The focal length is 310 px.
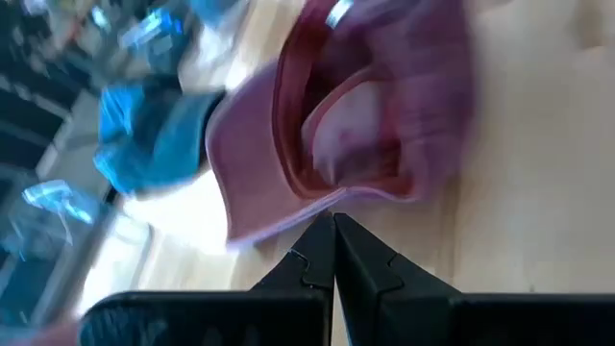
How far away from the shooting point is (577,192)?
0.571 ft

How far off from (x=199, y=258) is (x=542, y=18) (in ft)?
1.241

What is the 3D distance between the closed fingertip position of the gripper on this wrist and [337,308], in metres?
0.142

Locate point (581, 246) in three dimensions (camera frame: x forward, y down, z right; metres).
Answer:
(0.163, 0.037, 0.144)

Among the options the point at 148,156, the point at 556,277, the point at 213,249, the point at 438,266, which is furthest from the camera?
the point at 148,156

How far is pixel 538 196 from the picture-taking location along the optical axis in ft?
0.604

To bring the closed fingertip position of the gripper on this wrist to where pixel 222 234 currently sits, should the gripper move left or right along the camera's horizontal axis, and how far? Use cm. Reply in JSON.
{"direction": "left", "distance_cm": 10.4}

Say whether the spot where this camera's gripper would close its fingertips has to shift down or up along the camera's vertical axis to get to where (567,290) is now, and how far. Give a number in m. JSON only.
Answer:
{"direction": "down", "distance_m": 0.040}

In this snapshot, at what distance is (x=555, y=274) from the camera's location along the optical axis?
0.165 metres

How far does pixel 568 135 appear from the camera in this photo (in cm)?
18.8

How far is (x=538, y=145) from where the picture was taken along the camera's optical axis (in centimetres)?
19.5

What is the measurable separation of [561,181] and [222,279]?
0.285m

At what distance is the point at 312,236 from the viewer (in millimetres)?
84

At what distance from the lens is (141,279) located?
1.272 feet

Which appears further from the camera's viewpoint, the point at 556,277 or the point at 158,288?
the point at 158,288

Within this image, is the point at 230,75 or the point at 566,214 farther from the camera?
the point at 230,75

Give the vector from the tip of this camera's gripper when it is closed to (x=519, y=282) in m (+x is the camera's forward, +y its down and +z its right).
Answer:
(0.063, 0.040, 0.107)

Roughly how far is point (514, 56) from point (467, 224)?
0.440 feet

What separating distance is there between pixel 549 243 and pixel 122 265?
0.477 m

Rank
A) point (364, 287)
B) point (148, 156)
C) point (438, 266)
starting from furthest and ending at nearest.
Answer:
1. point (148, 156)
2. point (438, 266)
3. point (364, 287)

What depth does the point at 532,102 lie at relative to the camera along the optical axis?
20.8 cm

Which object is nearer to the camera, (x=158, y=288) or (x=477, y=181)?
(x=477, y=181)

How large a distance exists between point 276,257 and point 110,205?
392mm

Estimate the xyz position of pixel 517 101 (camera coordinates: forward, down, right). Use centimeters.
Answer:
(21.5, -5.2, 14.4)

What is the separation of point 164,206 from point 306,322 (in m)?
0.440

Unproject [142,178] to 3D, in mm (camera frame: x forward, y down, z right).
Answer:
(443, 3, -240)

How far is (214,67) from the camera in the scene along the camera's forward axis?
0.520 meters
